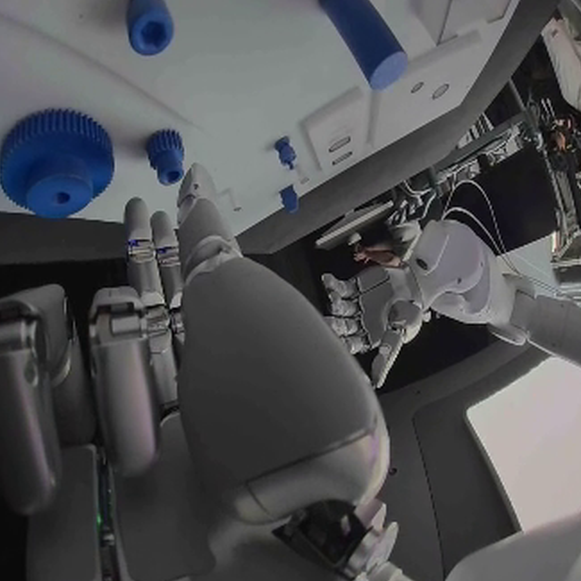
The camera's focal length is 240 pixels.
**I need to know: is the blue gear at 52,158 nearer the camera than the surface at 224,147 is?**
yes

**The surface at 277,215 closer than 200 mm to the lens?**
no

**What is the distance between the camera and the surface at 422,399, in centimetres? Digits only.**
277.3

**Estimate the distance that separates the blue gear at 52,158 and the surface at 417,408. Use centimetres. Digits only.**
332.4

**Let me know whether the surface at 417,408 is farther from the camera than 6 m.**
no

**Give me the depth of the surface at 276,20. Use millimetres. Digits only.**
75

